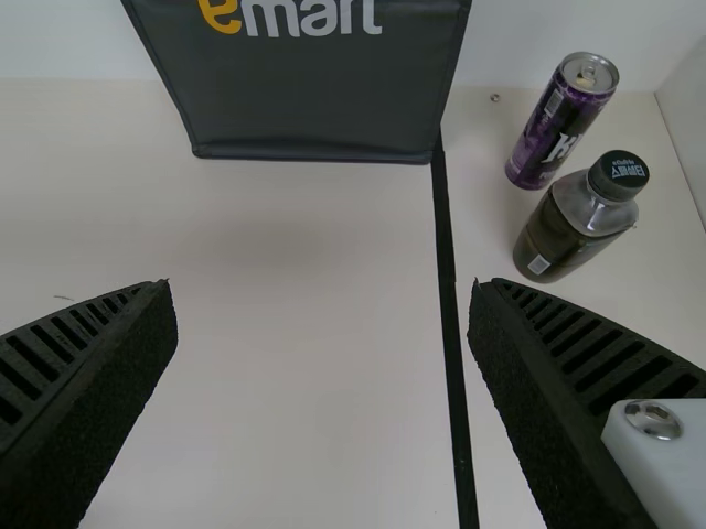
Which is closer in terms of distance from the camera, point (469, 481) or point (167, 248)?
point (469, 481)

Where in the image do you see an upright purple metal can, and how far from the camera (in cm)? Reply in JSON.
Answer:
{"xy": [557, 123], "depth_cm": 42.7}

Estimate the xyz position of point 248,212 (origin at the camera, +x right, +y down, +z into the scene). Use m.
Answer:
(-0.122, -0.060, 0.503)

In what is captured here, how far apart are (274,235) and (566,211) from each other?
299mm

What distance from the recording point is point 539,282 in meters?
0.47

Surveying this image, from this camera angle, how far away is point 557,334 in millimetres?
89

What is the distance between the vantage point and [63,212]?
0.50 m

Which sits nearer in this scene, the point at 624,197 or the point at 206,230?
the point at 624,197

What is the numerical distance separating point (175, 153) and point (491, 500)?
51.4 cm

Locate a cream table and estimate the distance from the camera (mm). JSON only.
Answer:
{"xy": [299, 365], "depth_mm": 430}

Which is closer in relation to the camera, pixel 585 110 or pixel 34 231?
pixel 585 110

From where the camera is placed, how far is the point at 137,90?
58.1cm

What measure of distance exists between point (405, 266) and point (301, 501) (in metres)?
0.25

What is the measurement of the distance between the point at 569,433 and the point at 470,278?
419 mm

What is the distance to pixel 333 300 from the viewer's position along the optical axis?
459mm

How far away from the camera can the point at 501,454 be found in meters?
0.40

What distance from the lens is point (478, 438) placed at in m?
0.40

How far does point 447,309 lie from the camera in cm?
45.8

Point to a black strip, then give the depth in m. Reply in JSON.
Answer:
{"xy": [447, 277], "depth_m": 0.473}

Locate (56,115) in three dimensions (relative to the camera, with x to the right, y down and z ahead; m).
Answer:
(-0.388, -0.195, 0.560)
